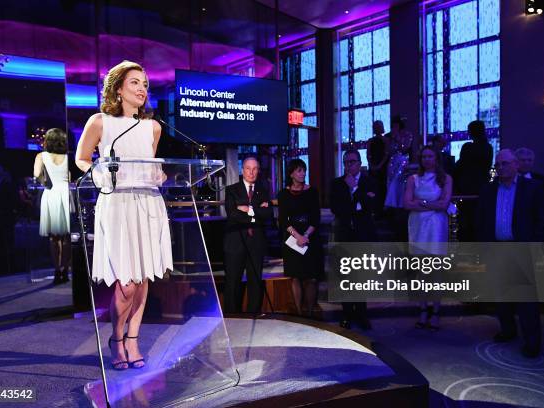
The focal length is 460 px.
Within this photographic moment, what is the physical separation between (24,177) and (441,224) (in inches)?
178

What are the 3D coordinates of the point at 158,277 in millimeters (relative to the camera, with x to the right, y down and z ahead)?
(-429, 278, 1741)

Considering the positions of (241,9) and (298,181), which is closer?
(298,181)

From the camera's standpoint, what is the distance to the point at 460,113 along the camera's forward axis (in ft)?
31.9

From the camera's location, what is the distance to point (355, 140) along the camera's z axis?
11.7 metres

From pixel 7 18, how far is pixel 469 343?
7.05 meters

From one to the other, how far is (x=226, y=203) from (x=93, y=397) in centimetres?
206

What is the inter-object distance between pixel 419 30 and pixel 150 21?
18.2 ft

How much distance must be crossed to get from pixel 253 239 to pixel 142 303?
184 centimetres

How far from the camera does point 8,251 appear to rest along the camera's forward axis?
524cm

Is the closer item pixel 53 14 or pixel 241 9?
pixel 53 14

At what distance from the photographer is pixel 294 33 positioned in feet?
39.2

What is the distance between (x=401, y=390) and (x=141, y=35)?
8.39m

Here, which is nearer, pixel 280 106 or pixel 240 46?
pixel 280 106

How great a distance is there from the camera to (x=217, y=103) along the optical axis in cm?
671

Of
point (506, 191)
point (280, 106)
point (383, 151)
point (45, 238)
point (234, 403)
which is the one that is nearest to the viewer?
point (234, 403)

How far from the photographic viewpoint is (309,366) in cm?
203

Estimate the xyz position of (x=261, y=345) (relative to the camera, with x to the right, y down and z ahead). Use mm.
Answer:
(-53, 721, 2350)

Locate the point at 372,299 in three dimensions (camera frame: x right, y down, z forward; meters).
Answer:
(1.03, 0.98, 4.71)

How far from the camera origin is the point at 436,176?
3.80 m

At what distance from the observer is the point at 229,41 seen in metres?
10.8

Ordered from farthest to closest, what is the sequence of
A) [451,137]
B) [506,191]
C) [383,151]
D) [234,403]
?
[451,137] → [383,151] → [506,191] → [234,403]

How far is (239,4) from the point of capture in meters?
10.4
